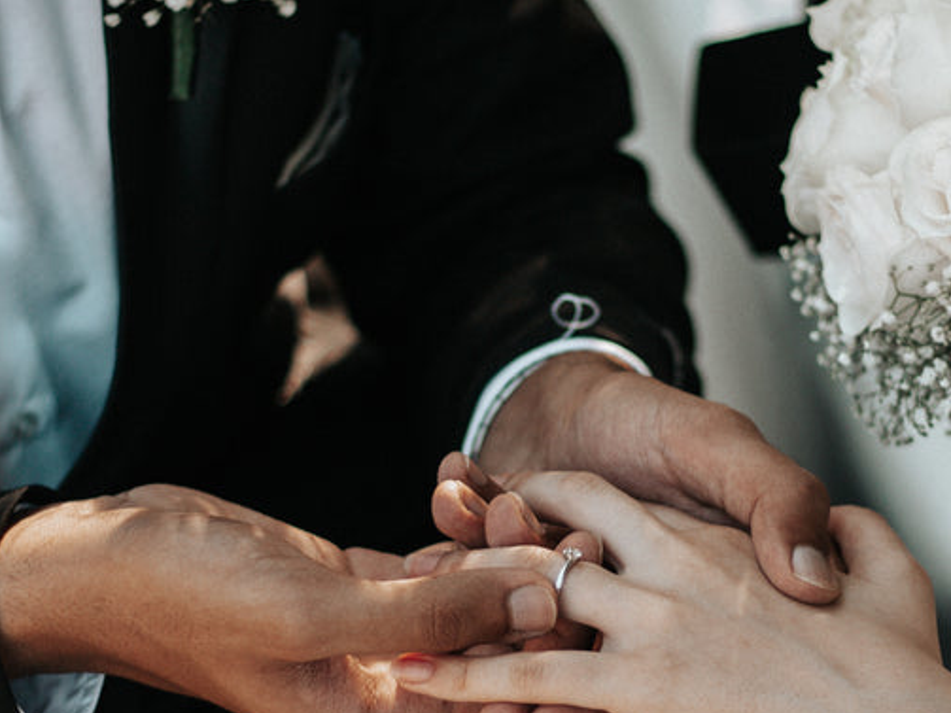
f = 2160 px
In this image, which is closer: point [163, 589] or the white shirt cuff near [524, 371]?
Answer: point [163, 589]
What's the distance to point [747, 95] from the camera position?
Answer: 87.1 cm
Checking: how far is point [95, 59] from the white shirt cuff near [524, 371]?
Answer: 17.5 cm
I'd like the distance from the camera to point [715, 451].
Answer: 65.8 cm
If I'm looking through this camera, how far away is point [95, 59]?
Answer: 70.3 cm
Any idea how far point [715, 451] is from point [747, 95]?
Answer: 26.5 cm
